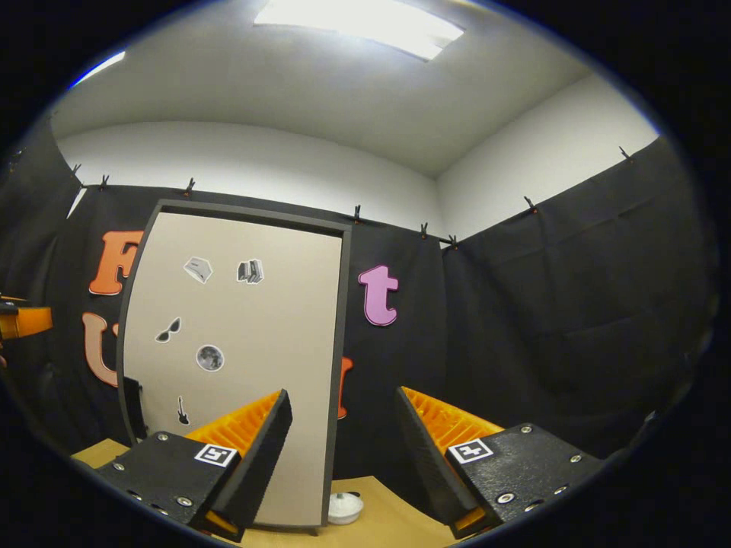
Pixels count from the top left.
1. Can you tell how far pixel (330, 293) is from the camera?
roughly 457mm
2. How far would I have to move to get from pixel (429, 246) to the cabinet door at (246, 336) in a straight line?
roughly 1147mm
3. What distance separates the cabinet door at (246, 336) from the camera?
roughly 364mm
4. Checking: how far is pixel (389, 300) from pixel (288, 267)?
roughly 709mm
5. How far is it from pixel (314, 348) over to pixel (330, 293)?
roughly 122mm
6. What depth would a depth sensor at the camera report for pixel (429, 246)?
roughly 1323mm
